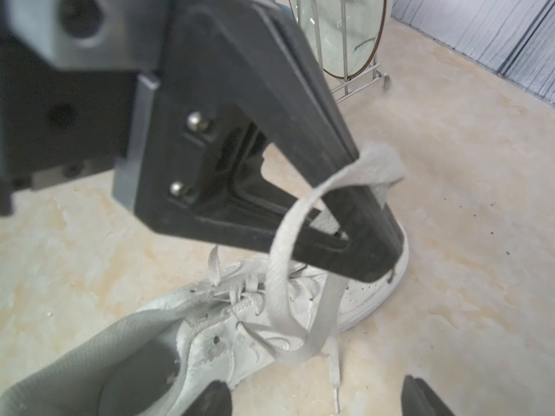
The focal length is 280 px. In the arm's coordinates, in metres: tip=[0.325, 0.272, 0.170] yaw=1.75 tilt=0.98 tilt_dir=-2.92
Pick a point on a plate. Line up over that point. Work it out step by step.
Plate: pixel (369, 3)
Going straight down, the gripper lands at: (330, 391)
Gap right in the picture ≈ 0.044 m
Gap up in the picture ≈ 0.302 m
Picture right, in the arm's axes = (cos(yaw), sin(yaw)) = (cos(1.75), sin(1.75)) = (-0.178, 0.984)
Picture up, in the arm's axes = (-sin(yaw), cos(yaw)) = (-0.984, -0.178)
Move = gap right * picture right + gap up * picture up = 0.044 * (-0.178, 0.984) + 0.302 * (-0.984, -0.178) = (-0.305, -0.010) m
New position = tip + move = (0.325, 0.272) + (-0.305, -0.010) = (0.020, 0.262) m
Length of the move = sqrt((-0.305)^2 + (-0.010)^2) = 0.305 m
Already lined up (within 0.02 m)? 0.305 >= 0.02, so no
